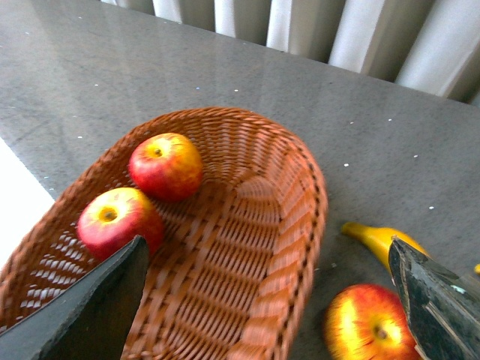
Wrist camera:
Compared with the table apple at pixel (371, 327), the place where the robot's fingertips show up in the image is higher.
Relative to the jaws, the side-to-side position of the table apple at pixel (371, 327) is 8.9 centimetres to the right.
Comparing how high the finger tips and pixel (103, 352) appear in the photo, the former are higher.
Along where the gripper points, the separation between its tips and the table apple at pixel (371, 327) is 6.0 centimetres.
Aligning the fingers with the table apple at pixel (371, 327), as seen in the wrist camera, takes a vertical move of 13.3 centimetres down.
